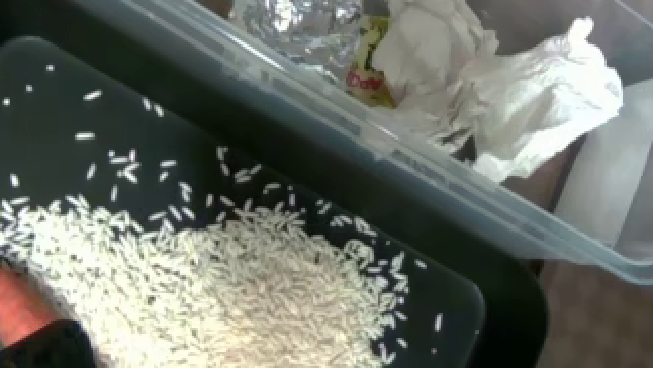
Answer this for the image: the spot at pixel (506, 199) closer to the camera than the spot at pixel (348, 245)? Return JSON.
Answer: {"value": true}
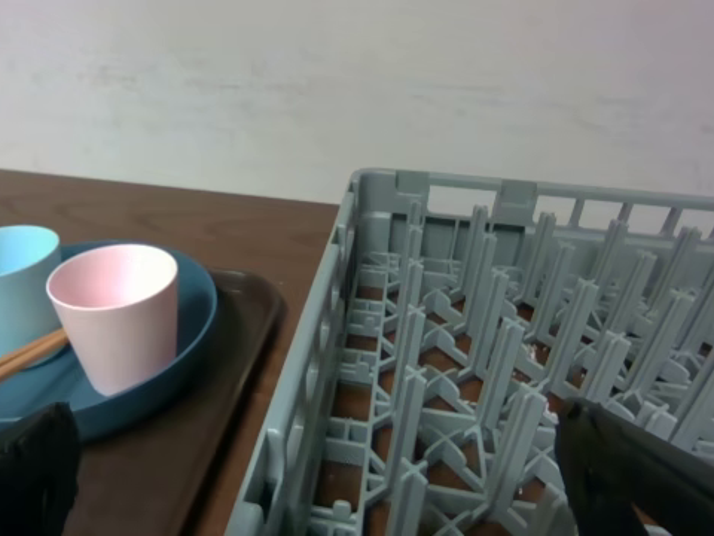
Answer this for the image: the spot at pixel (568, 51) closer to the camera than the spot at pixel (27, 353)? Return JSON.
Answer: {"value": false}
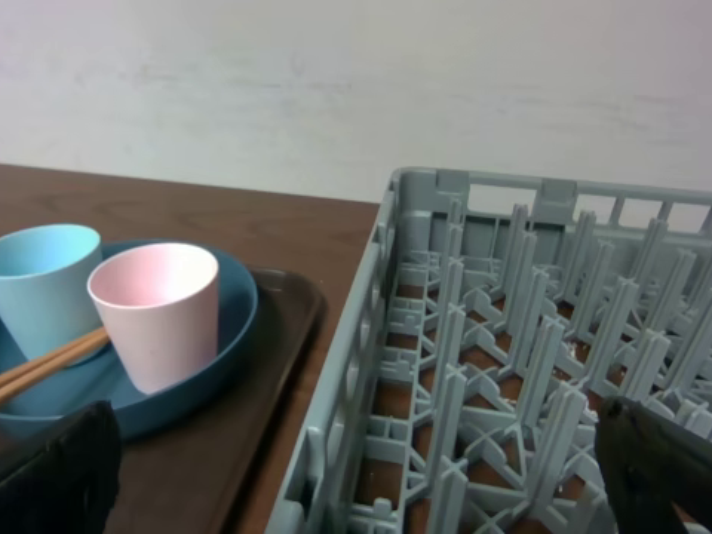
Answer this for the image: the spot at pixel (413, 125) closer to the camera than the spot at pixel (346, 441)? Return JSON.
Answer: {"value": false}
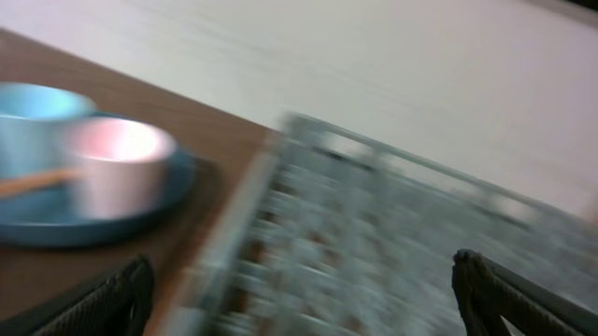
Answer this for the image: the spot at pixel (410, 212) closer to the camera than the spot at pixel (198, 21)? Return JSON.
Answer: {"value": true}
